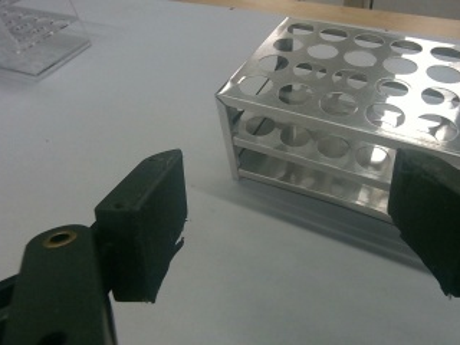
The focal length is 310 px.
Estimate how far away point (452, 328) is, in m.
0.155
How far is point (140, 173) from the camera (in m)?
0.085
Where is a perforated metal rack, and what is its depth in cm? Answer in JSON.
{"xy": [342, 94], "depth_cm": 16.4}
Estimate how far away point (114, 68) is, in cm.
33.1
